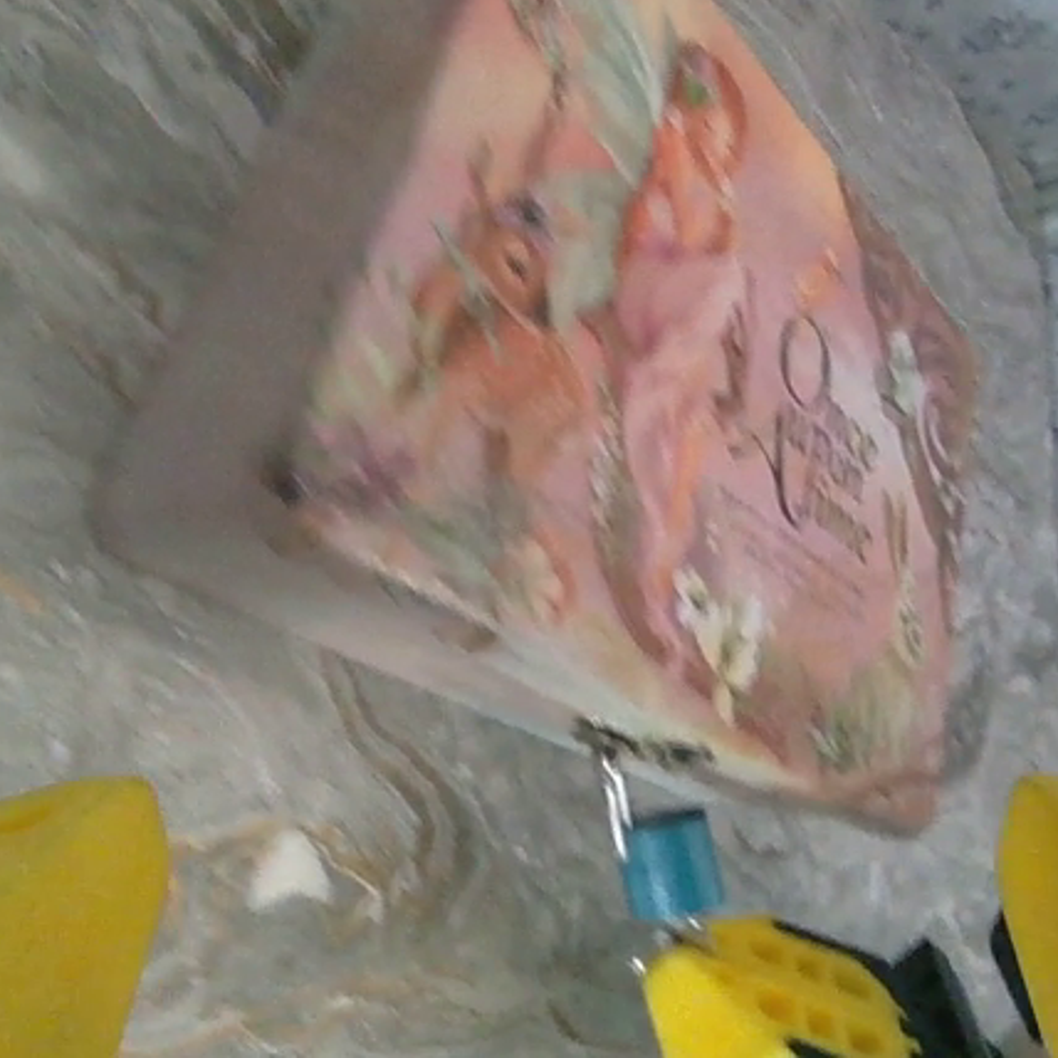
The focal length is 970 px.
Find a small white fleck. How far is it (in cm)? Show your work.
Pixel: (292, 871)
Edge pixels: (253, 873), (321, 863)
Apparent size = √((321 - 253)² + (873 - 863)²) = 69 px
Real size ≈ 1.7 cm
Distance from the camera = focal length × real size / apparent size = 970 × 1.7 / 69 = 23.9 cm
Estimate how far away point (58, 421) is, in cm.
20.6
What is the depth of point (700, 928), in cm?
25.0
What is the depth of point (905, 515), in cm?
30.4
